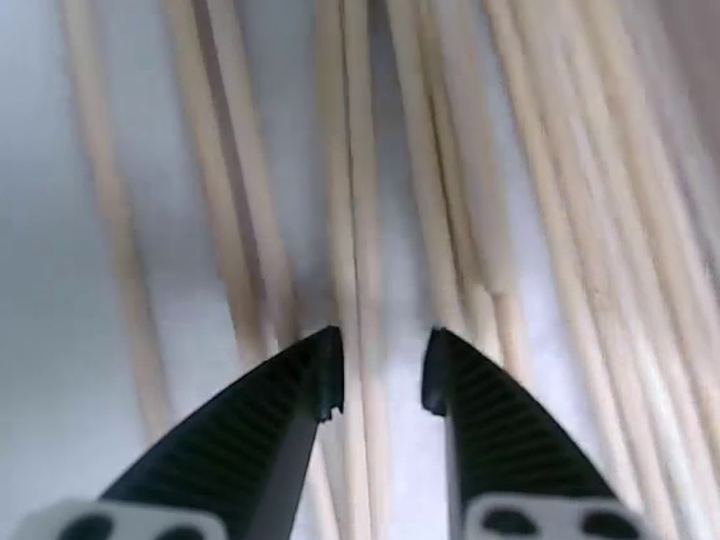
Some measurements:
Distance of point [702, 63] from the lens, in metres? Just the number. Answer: 0.120
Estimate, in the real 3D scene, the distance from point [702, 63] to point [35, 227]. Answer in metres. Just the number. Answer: 0.146
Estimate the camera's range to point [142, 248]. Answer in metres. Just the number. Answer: 0.127
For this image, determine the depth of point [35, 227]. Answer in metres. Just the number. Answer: 0.124
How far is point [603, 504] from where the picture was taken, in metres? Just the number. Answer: 0.077
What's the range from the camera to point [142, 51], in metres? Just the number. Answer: 0.119
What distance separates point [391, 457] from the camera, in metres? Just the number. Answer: 0.138
